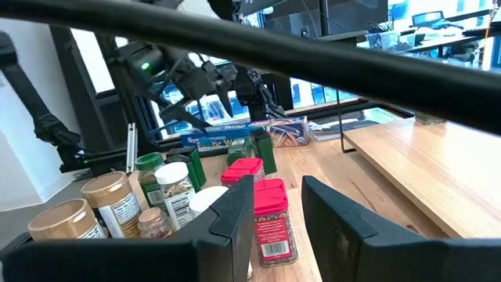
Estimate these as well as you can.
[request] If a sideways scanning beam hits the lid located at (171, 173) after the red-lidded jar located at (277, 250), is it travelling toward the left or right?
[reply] Left
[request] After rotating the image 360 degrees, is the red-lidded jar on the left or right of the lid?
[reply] Right
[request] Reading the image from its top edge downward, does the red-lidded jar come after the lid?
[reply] Yes
